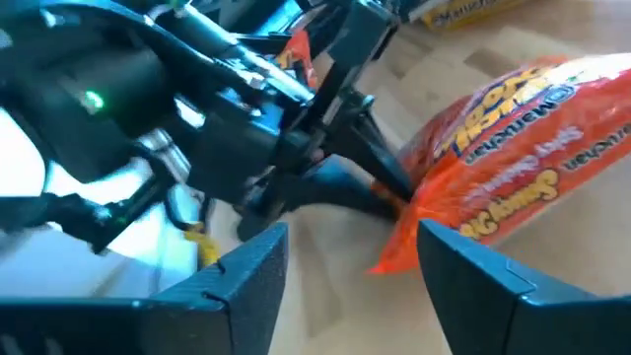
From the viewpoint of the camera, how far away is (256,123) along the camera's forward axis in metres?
0.151

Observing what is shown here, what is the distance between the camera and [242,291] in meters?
0.066

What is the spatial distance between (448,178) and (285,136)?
3.52 inches

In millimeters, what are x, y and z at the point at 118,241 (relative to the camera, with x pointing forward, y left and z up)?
(547, 350, -110)

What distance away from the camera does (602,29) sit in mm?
206

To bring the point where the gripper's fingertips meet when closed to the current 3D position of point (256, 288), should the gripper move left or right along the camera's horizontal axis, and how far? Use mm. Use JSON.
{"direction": "left", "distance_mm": 26}

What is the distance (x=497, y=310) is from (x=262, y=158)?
0.395 ft

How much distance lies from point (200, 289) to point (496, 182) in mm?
139

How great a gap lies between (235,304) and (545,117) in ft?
0.475

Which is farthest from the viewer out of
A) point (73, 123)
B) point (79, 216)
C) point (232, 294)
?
point (79, 216)

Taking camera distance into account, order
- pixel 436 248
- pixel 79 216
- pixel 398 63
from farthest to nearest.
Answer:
1. pixel 79 216
2. pixel 398 63
3. pixel 436 248

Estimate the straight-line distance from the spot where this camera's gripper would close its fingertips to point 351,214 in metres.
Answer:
0.144

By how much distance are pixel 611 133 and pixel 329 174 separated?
5.58 inches

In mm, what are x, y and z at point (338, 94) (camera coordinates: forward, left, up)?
(178, -10, 47)

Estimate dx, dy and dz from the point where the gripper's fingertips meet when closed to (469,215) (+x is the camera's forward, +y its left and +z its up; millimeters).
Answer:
(47, -62, 0)

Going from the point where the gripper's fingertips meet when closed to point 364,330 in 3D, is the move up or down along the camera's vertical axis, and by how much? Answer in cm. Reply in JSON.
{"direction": "down", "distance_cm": 7.5}

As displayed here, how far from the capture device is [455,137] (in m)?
0.167

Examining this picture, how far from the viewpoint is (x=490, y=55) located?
25.4 centimetres

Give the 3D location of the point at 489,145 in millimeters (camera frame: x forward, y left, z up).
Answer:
(150, -80, 15)

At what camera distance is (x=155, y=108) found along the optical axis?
174 millimetres

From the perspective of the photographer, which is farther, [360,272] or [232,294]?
[360,272]

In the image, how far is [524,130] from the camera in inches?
5.53

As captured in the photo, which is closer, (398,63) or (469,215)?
(469,215)

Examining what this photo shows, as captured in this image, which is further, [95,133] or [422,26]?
[422,26]

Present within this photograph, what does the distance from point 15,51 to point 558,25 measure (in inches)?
12.85

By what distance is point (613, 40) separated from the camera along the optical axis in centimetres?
19.7

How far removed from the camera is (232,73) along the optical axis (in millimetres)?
167
